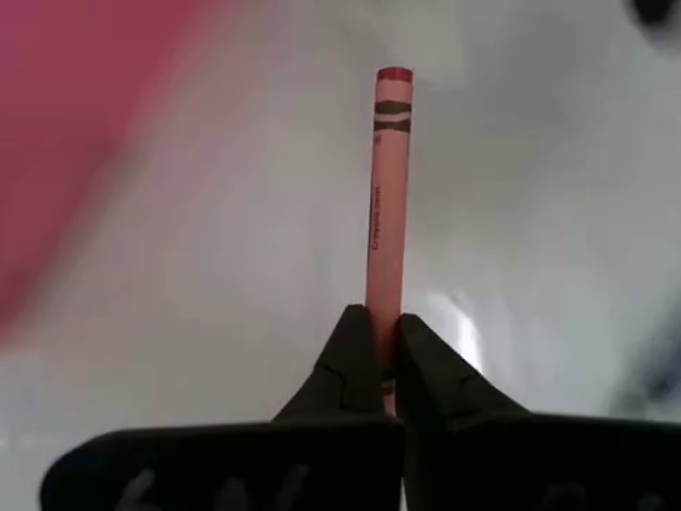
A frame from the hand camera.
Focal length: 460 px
What depth does the camera see the spot at pixel x=345, y=151 at in cm?
Answer:
Approximately 24.6 cm.
How far into the scene is the spot at pixel x=231, y=351, counting from the camera in cm?
Answer:
Approximately 22.6 cm.
Out of the spot at pixel x=9, y=462 and the spot at pixel x=433, y=64, which is closer in?
Answer:
The spot at pixel x=9, y=462.
Give an estimate of the distance between the spot at pixel x=345, y=151 and the spot at pixel x=291, y=355. Report lengths in cm.
Answer:
Approximately 11.0 cm.
The spot at pixel x=637, y=362 is how far from the spot at pixel x=582, y=198 in cm?
Answer:
Approximately 8.6 cm.
